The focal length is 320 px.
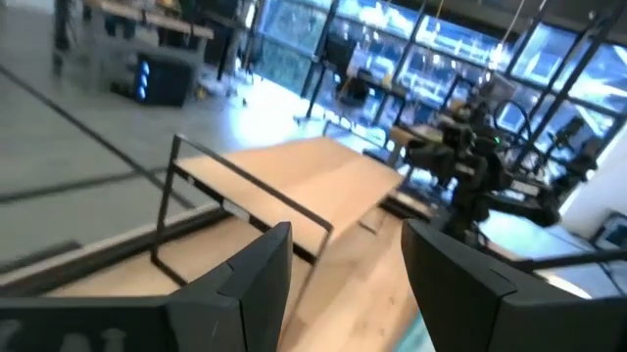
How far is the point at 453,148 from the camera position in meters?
0.66

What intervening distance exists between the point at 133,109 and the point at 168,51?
733 millimetres

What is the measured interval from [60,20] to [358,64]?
3.34 metres

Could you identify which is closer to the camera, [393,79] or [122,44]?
[122,44]

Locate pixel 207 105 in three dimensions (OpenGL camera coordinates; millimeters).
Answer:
(-1335, 905, -3860)

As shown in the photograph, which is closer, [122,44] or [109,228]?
[109,228]

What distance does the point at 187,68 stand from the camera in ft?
10.63

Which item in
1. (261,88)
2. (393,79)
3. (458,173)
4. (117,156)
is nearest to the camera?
(458,173)

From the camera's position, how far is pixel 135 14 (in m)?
2.75

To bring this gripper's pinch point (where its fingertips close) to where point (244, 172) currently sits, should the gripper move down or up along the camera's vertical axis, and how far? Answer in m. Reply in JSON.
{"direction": "up", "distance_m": 0.026}

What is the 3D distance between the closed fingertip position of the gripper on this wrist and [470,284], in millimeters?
49

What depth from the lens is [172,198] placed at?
1952 millimetres

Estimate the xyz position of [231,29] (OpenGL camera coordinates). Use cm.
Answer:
(-104.4, 183.8, -387.5)

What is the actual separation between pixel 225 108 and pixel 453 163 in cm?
375.9

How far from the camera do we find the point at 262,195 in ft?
1.20

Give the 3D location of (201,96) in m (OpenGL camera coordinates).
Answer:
(-1.484, 1.068, -4.069)

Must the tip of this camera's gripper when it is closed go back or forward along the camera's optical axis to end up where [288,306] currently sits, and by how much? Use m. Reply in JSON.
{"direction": "forward", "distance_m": 0.311}

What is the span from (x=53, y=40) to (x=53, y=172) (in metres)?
2.04

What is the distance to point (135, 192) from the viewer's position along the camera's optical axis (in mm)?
1892

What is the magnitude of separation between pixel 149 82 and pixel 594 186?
543.4 cm

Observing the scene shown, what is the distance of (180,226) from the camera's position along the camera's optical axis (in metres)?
0.47

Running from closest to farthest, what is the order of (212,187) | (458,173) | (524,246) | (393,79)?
1. (212,187)
2. (458,173)
3. (524,246)
4. (393,79)

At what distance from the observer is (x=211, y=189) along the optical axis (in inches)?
13.39

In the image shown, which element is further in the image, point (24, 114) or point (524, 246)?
point (524, 246)

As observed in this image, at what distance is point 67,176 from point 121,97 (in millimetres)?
1642

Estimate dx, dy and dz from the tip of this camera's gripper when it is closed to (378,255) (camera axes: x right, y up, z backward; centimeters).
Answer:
(11.2, -13.2, -51.7)

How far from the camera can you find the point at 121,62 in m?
3.15
